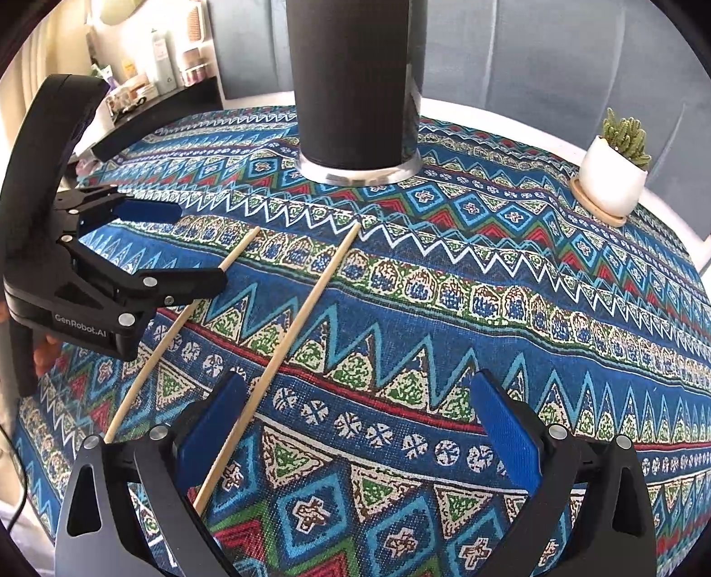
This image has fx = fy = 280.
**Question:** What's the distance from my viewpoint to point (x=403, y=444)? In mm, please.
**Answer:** Approximately 97 mm.

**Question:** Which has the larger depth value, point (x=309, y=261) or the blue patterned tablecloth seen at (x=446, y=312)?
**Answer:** Point (x=309, y=261).

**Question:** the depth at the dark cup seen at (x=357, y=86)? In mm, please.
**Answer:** Approximately 150 mm.

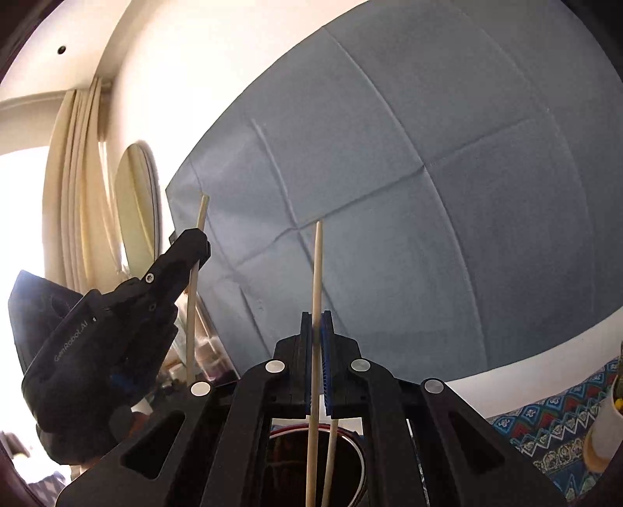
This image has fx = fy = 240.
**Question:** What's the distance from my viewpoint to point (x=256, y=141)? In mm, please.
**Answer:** Approximately 375 mm.

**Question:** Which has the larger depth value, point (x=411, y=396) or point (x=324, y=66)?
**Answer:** Point (x=324, y=66).

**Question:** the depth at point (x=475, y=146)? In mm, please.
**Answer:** Approximately 210 mm.

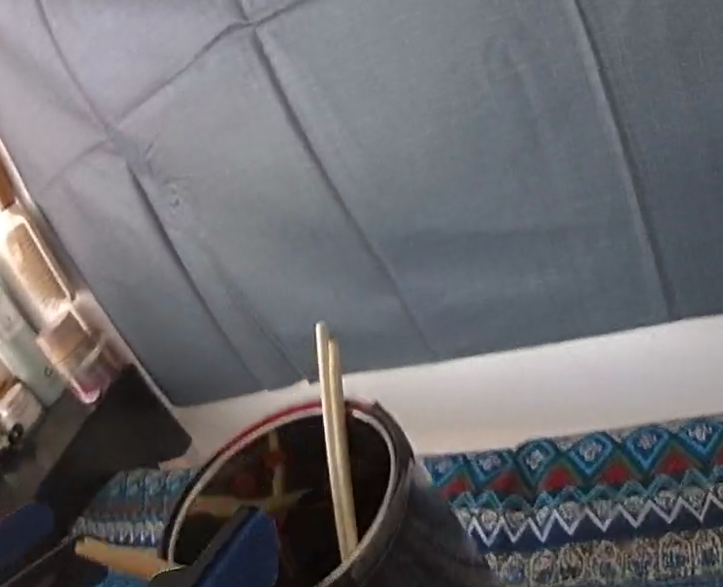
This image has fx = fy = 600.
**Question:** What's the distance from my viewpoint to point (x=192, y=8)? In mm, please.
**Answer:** Approximately 396 mm.

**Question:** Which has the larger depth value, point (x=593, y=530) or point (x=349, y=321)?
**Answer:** Point (x=349, y=321).

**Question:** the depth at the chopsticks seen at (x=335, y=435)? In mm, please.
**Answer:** Approximately 222 mm.

